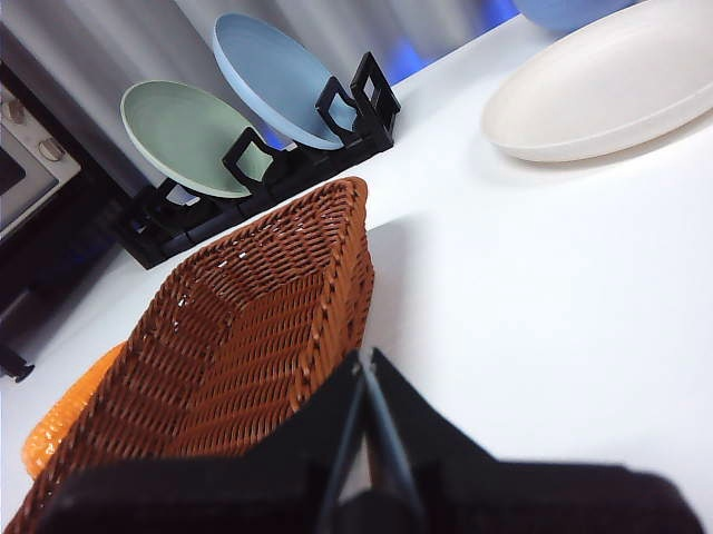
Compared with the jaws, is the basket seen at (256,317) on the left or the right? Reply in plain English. Left, as far as I can tell.
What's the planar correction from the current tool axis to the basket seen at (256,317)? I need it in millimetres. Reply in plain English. It's 87 mm to the left and 111 mm down.
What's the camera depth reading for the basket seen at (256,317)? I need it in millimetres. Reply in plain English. Its depth is about 400 mm.
